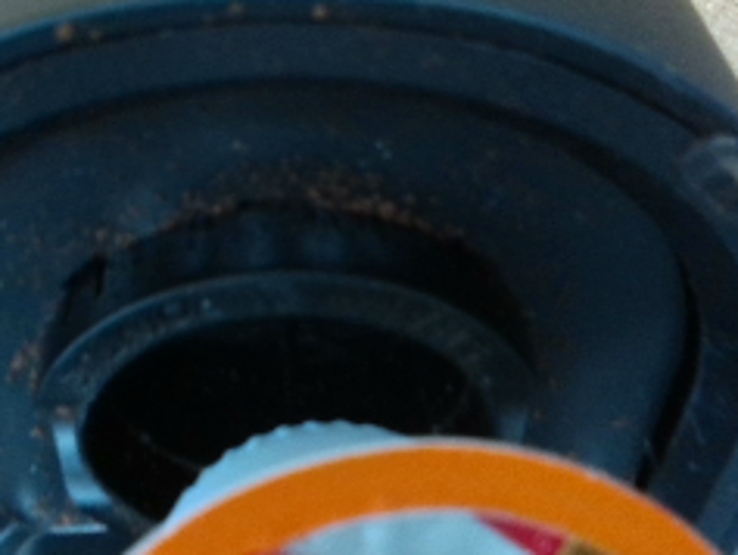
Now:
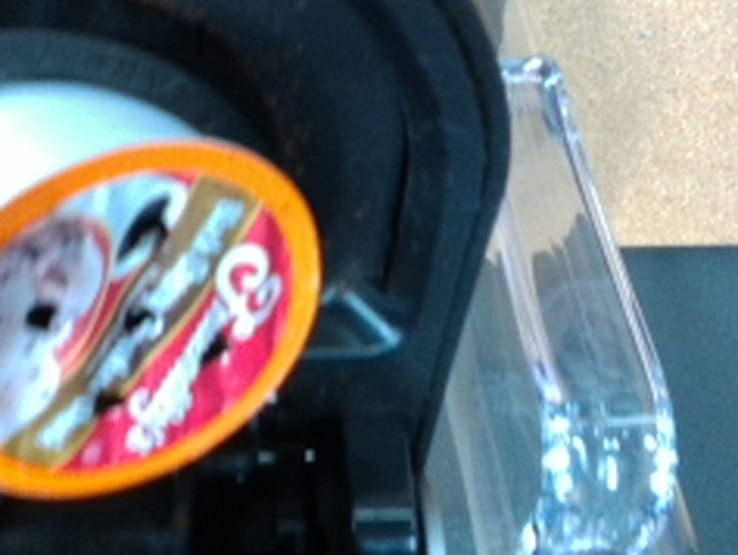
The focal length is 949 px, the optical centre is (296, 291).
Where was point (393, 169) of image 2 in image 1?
[665, 377]
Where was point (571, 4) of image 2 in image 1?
hidden
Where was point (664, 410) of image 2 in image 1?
out of view
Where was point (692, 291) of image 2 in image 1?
out of view
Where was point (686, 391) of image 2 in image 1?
out of view
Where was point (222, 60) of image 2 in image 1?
[482, 280]
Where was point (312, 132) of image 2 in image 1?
[574, 343]
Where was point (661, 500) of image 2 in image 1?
out of view
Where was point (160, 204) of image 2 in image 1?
moved
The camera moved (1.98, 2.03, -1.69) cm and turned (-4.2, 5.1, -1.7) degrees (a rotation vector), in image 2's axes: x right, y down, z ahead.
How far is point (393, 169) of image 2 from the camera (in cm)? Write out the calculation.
Same point in image 1: (665, 377)
Lens distortion: small
Without the rotation = (665, 377) rotated by (4.2, -5.1, 1.7) degrees = (568, 315)
Parallax in x = 568 - 393 = 175 px
Pixels from centre = 568 - 296 = 272 px
Depth = (focal length * move right - pixels from centre * move ahead) / parallax = (949 * 1.98 - 272 * (-1.69)) / 175 = (1879.02 - (-459.68)) / 175 = 2338.7 / 175 = 13.4 cm
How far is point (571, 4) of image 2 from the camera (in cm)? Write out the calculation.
Same point in image 1: hidden, so can't triangulate
Depth ~ 43.1 cm
